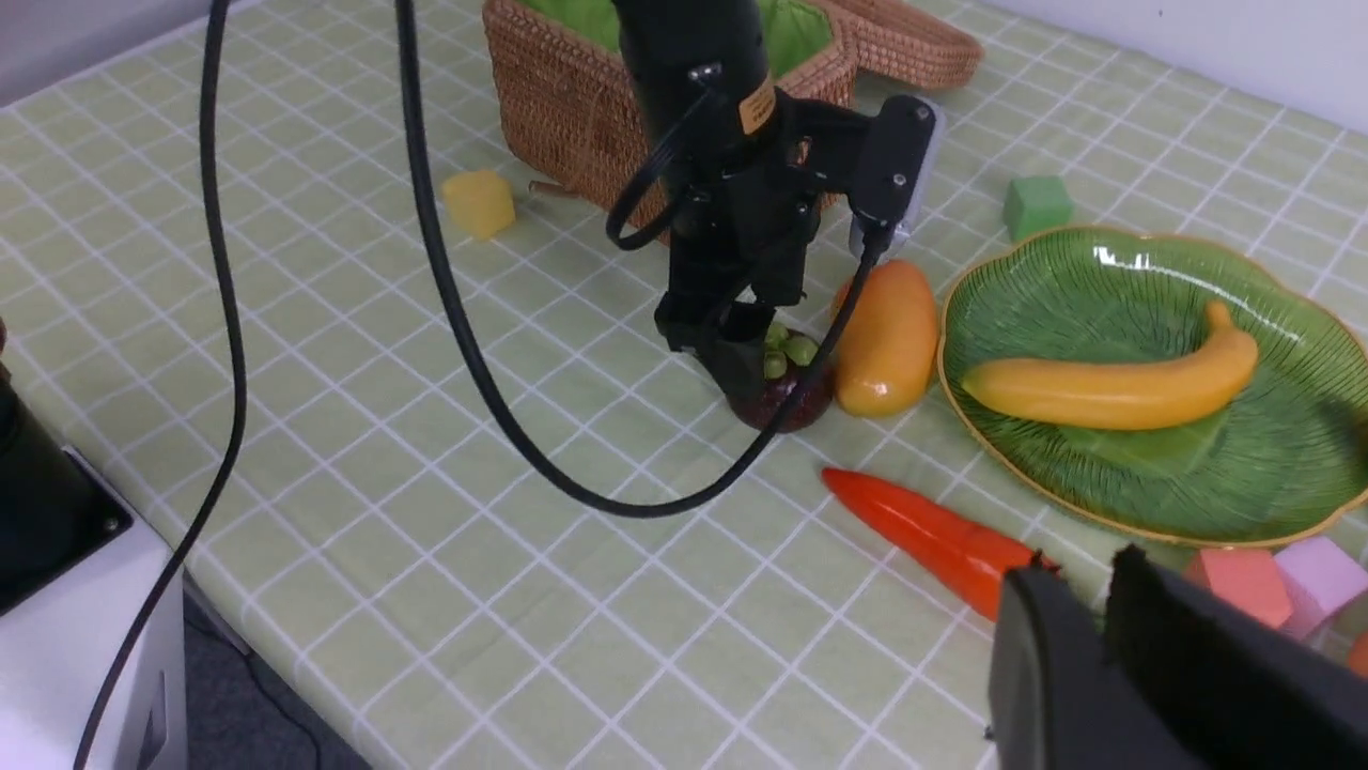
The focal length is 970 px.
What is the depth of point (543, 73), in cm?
68.2
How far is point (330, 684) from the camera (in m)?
0.488
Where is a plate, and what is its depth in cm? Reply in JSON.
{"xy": [1246, 479], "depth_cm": 56.1}
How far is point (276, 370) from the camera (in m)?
0.629
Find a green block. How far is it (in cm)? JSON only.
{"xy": [1038, 210], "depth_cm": 67.8}
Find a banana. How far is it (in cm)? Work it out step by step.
Location: (1108, 397)
Endpoints: (1006, 414), (1257, 345)
Apparent size = √((1257 - 1006)² + (414 - 345)²) = 260 px
Actual size ≈ 14.9 cm
Distance = focal length × actual size / apparent size = 970 × 14.9 / 260 = 55.6 cm
